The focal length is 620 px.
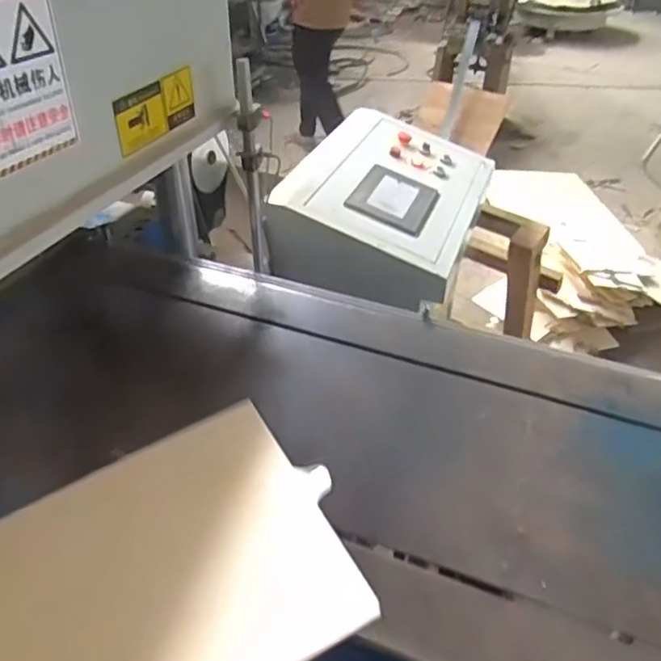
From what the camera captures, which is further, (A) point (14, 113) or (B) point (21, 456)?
(B) point (21, 456)

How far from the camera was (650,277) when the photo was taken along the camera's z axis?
2563 millimetres

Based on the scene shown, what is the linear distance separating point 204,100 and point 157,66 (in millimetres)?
84

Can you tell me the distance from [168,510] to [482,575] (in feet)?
1.047

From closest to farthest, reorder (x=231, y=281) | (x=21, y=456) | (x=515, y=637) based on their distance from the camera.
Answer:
(x=515, y=637) < (x=21, y=456) < (x=231, y=281)

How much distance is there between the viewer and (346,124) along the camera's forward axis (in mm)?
1603

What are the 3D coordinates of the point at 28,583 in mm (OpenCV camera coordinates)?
(-245, 205, 501)

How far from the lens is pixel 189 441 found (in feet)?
1.930

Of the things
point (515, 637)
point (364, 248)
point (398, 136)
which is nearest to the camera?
point (515, 637)

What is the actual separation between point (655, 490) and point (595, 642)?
22.7 centimetres

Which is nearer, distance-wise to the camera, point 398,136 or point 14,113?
point 14,113

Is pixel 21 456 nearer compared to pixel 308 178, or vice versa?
pixel 21 456

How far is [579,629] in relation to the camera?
0.562 meters

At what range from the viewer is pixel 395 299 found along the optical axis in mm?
1287

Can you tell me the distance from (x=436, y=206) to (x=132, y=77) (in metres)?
0.735

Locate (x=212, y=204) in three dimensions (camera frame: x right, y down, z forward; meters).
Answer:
(-0.281, -0.300, 1.476)

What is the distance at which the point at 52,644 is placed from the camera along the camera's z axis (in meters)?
0.476

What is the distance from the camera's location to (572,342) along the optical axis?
8.056 feet

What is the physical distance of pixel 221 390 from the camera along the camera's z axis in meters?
0.886

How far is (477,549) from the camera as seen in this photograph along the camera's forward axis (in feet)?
2.146

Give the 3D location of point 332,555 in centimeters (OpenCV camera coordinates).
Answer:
(0.2, 18.0, 49.4)

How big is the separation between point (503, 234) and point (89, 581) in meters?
1.505

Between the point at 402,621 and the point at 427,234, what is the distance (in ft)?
2.893
